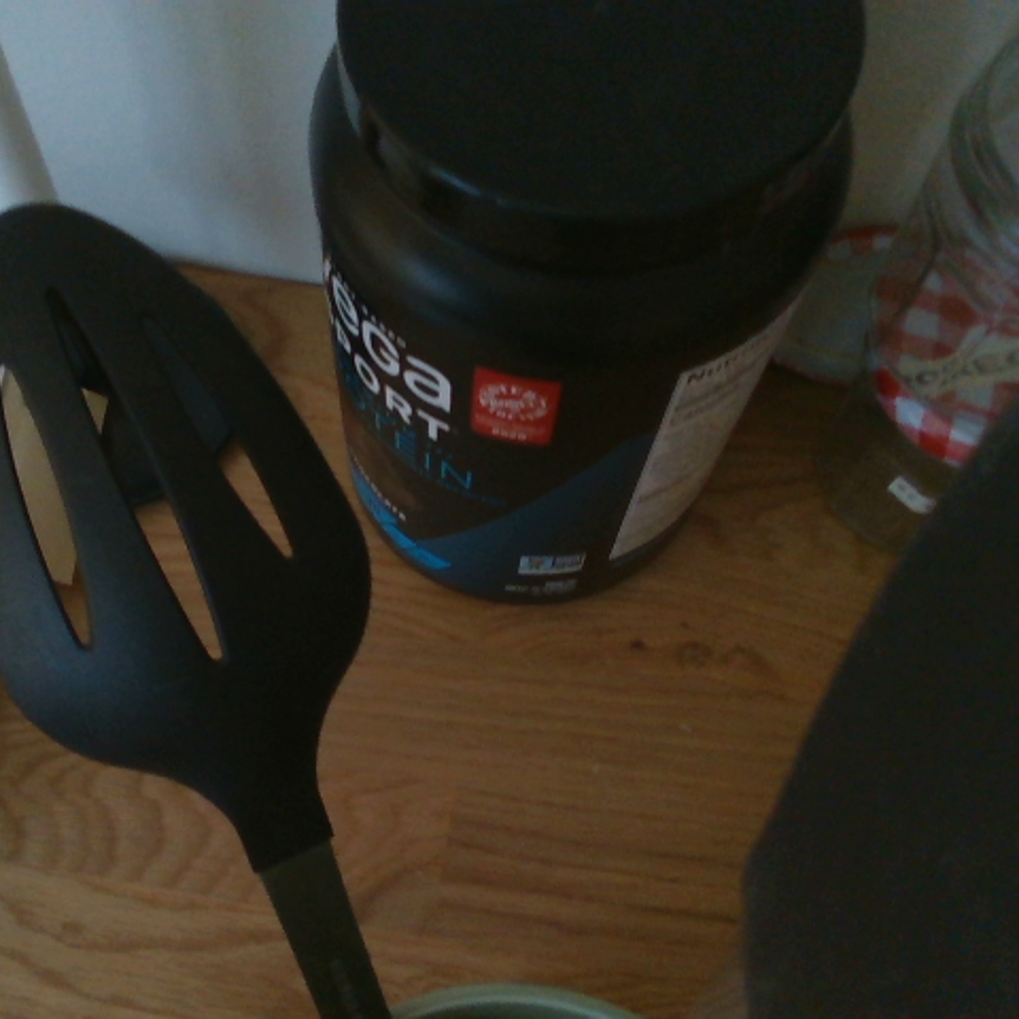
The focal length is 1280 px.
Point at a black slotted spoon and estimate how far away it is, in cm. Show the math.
Pixel: (60, 302)
Edges: (17, 703), (360, 531)
Apparent span = √((360 - 17)² + (703 - 531)²) = 384 px
True span ≈ 6.4 cm
Distance = focal length × true span / apparent span = 1280 × 6.4 / 384 = 21.3 cm
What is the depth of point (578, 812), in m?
0.432
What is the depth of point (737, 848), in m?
0.426
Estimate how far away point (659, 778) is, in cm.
43.6
